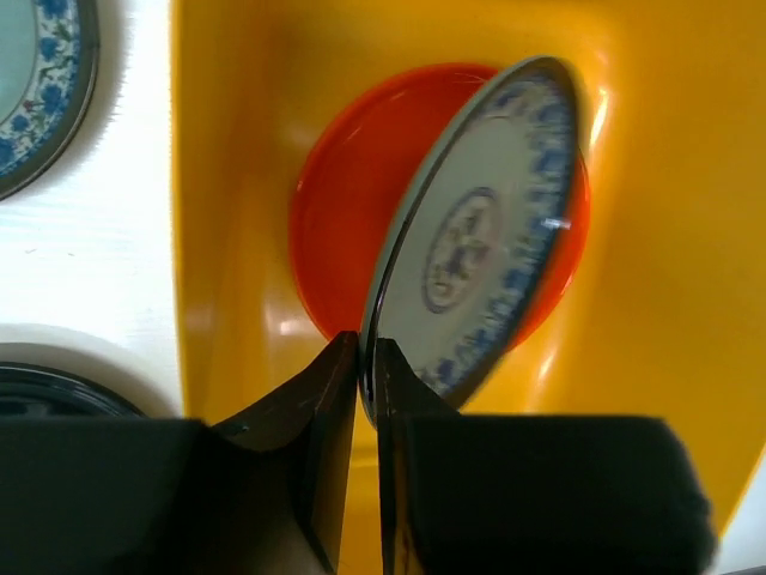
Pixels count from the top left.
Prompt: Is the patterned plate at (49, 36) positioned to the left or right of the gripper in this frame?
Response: left

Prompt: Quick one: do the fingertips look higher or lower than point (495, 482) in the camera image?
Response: The fingertips are higher in the camera image.

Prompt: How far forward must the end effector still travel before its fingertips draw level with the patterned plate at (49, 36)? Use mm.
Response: 95 mm more.

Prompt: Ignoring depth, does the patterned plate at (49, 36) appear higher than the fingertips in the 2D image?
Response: Yes.

